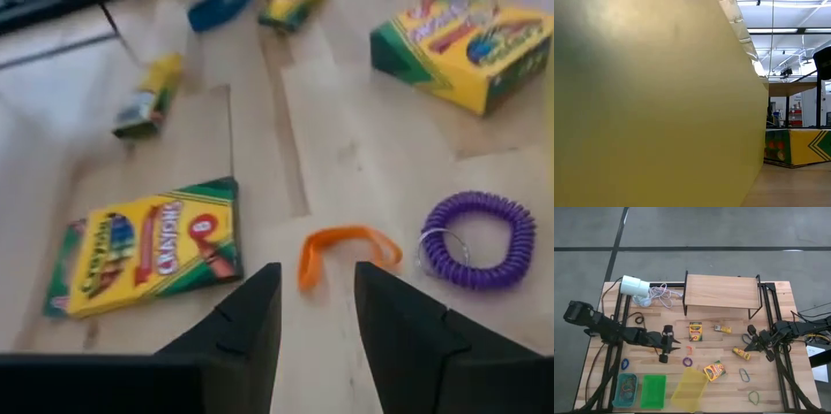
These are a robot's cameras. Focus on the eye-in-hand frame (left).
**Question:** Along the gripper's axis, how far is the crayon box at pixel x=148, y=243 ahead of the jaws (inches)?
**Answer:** In the gripper's forward direction, the gap from the tips to the crayon box at pixel x=148, y=243 measures 3.8in.

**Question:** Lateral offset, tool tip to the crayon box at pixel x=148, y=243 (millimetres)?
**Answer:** Taken left-right from the claw, the crayon box at pixel x=148, y=243 is located 89mm left.

